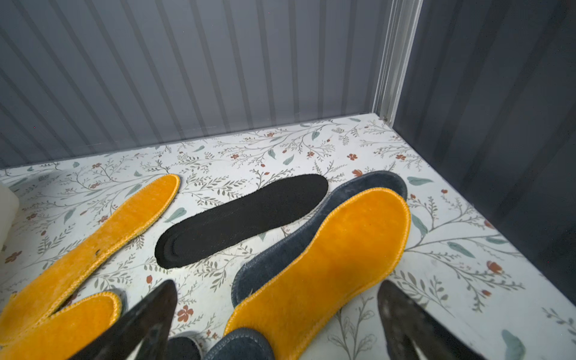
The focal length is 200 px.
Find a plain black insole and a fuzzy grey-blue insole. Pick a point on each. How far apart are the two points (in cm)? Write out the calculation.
Plain black insole: pixel (243, 217), depth: about 26.6 cm
Fuzzy grey-blue insole: pixel (358, 184), depth: about 28.8 cm
Offset across the image: about 16.6 cm
Depth offset = 28.8 - 26.6 = 2.2 cm
Straight-line distance = sqrt(offset across the image^2 + depth offset^2) = sqrt(16.6^2 + 2.2^2) = 16.7 cm
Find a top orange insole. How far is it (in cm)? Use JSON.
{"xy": [327, 258], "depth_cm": 20.6}
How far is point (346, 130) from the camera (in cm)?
40.7
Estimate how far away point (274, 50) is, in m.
0.397
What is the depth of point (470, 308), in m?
0.174
